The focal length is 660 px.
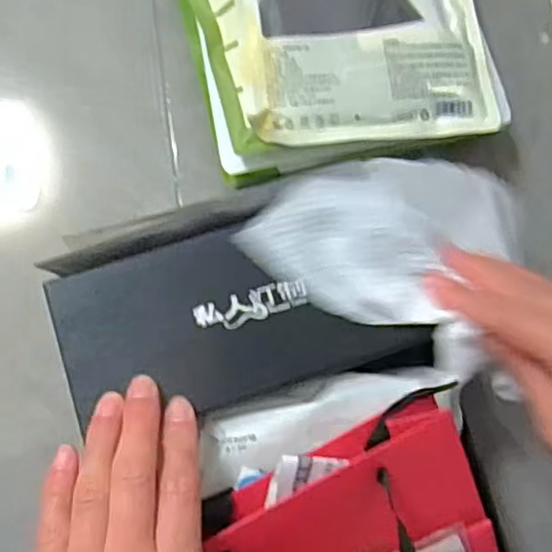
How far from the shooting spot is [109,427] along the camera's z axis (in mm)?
300

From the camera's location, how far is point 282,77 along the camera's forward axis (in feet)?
1.287

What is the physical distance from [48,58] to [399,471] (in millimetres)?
368

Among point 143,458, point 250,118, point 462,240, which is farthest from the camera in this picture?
point 250,118

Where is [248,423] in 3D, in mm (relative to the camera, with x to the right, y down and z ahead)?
(-14, 72, 326)

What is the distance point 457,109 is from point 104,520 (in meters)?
0.298

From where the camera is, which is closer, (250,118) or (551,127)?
(250,118)

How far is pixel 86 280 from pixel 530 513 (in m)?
0.323

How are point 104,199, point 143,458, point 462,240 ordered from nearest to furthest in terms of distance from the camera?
point 143,458, point 462,240, point 104,199

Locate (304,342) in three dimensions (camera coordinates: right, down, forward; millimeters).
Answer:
(14, 33, 328)

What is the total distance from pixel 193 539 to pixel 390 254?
0.513 ft

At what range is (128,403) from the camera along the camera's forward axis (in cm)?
30.6

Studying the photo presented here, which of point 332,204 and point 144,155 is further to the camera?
point 144,155

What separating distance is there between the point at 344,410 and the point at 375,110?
7.06 inches

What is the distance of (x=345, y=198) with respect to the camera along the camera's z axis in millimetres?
325

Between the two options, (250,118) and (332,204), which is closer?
(332,204)

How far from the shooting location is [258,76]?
39.5 centimetres

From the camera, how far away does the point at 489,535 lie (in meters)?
0.339

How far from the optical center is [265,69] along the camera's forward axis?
0.395 metres

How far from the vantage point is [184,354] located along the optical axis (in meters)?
0.322

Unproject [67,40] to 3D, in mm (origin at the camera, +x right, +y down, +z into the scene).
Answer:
(-153, -172, 472)

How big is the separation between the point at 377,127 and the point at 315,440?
18.8cm

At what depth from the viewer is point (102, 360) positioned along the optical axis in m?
0.319
